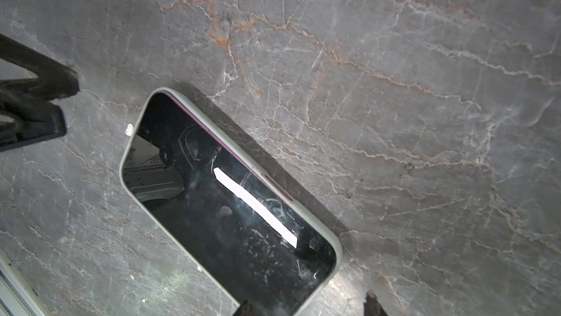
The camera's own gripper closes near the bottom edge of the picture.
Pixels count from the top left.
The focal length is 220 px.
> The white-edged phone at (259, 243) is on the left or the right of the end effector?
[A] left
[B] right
[A] left
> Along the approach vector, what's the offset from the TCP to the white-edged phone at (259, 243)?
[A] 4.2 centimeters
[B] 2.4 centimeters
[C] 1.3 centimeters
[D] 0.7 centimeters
[A] 4.2 centimeters
